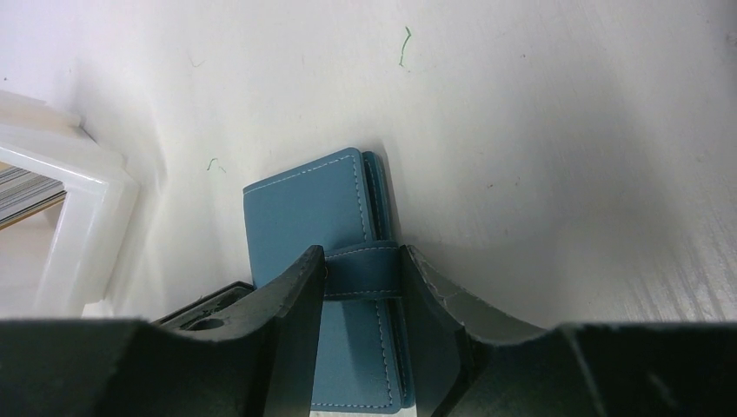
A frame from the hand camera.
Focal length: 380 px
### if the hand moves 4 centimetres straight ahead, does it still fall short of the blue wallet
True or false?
False

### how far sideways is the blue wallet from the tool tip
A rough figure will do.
From here, 2 centimetres to the left.

